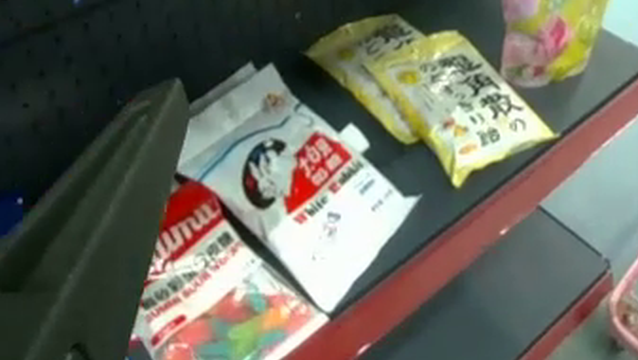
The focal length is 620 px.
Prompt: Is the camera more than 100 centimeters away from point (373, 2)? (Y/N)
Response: N

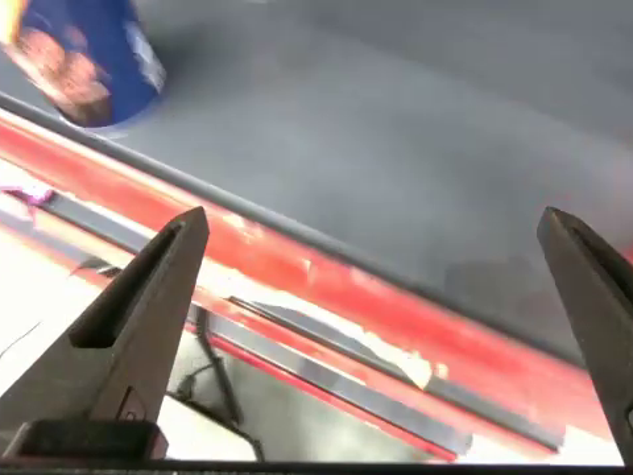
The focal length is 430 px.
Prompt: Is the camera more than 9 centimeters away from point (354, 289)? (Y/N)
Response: Y

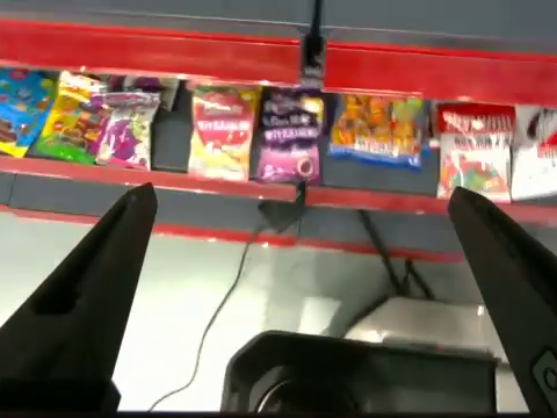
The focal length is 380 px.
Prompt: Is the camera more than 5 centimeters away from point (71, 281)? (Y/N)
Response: Y

